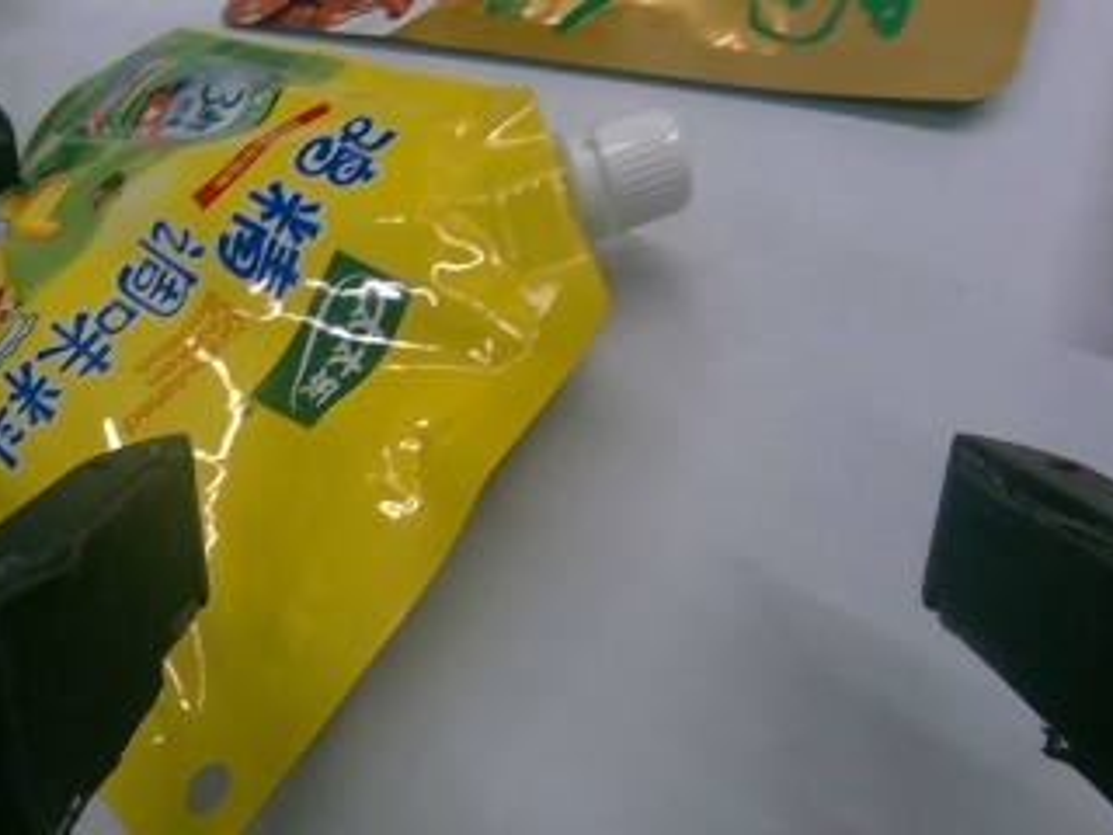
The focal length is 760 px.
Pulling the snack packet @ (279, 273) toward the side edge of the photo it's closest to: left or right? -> left
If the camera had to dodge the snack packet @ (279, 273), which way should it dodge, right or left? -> right
